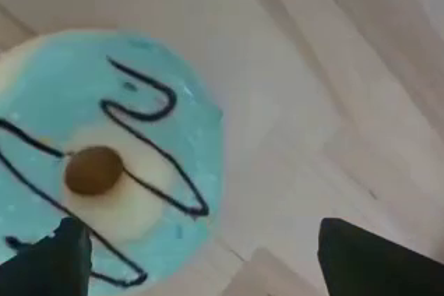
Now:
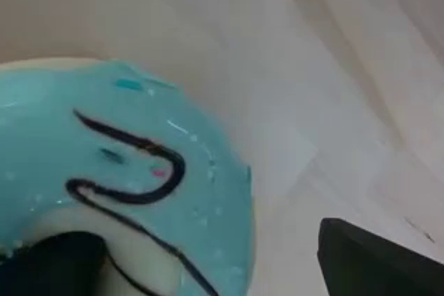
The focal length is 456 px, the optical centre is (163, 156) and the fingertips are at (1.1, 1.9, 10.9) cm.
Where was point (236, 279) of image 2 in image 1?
[212, 184]
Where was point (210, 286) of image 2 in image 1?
[194, 187]
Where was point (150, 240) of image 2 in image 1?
[152, 148]
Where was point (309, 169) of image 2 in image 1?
[273, 130]
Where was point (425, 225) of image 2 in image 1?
[368, 183]
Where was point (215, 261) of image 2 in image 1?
[197, 169]
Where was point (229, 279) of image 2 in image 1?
[207, 184]
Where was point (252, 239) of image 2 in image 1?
[221, 155]
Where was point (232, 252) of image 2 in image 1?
[209, 163]
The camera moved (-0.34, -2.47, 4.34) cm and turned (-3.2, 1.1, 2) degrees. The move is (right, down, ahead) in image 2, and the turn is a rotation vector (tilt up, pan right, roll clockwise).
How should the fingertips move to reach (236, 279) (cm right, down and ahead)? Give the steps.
Match in image 1: (212, 184)
Lens distortion: small
Corrected for the turn = (212, 184) rotated by (3.2, -1.1, -2) degrees = (204, 157)
Shift in y = 157 − 279 = -122 px
Pixels from centre = 157 − 156 = 1 px
Depth = (focal length × move down − pixels from centre × move ahead) ÷ shift = (456 × (-2.47) − 1 × 4.34) ÷ (-122) = (-1126.32 − 4.34) ÷ (-122) = -1130.66 ÷ (-122) = 9.3 cm
Right of the camera = (x − centre x) × depth ÷ focal length = (236 − 163) × 9.3 ÷ 456 = 1.5 cm
Down from the camera = (y − centre y) × depth ÷ focal length = (279 − 156) × 9.3 ÷ 456 = 2.5 cm
Offset = (right, down, depth) − fingertips = (1.5, 2.5, 9.3) − (1.1, 1.9, 10.9) = (0.4, 0.6, -1.6) cm
Between the fingers? yes
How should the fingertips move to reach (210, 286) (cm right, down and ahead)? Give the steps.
Match in image 1: (194, 187)
Lens distortion: small
Corrected for the turn = (194, 187) rotated by (3.2, -1.1, -2) degrees = (186, 161)
Shift in y = 161 − 286 = -125 px
Pixels from centre = 161 − 156 = 5 px
Depth = (focal length × move down − pixels from centre × move ahead) ÷ shift = (456 × (-2.47) − 5 × 4.34) ÷ (-125) = (-1126.32 − 21.7) ÷ (-125) = -1148.02 ÷ (-125) = 9.2 cm
Right of the camera = (x − centre x) × depth ÷ focal length = (210 − 163) × 9.2 ÷ 456 = 0.9 cm
Down from the camera = (y − centre y) × depth ÷ focal length = (286 − 156) × 9.2 ÷ 456 = 2.6 cm
Offset = (right, down, depth) − fingertips = (0.9, 2.6, 9.2) − (1.1, 1.9, 10.9) = (-0.2, 0.7, -1.7) cm
Between the fingers? yes
